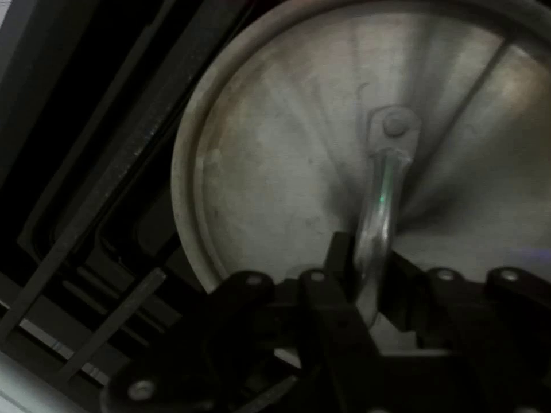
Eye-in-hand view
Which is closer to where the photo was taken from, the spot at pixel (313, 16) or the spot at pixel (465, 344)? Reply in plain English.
The spot at pixel (465, 344), it seems.

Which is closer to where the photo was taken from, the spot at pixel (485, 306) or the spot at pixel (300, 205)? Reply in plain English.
The spot at pixel (485, 306), it seems.

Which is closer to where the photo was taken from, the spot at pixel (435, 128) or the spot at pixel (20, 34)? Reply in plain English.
The spot at pixel (435, 128), it seems.

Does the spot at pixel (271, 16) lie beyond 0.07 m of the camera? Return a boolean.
true

